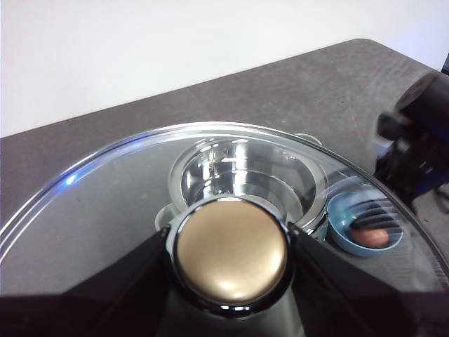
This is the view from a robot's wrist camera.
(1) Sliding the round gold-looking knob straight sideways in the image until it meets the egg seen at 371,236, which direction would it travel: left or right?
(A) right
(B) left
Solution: (A)
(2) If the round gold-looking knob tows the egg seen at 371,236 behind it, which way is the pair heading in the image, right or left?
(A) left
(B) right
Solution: (A)
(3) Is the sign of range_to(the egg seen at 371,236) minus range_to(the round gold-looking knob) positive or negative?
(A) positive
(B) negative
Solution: (A)
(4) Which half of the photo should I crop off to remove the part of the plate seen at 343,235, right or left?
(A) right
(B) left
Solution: (A)
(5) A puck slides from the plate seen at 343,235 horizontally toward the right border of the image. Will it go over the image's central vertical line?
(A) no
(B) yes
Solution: (A)
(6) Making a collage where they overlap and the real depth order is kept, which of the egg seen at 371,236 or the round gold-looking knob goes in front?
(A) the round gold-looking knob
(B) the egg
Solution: (A)
